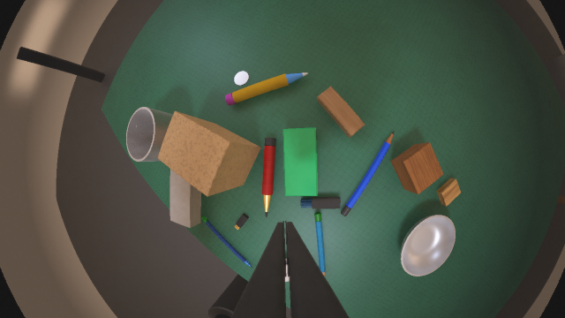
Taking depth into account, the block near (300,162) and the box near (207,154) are 11.0cm apart.
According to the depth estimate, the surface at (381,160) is 22.8cm from the camera.
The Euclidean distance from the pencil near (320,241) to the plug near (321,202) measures 5.9cm.
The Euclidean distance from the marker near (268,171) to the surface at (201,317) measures 176.1cm.
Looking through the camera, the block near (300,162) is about 22.8cm away.
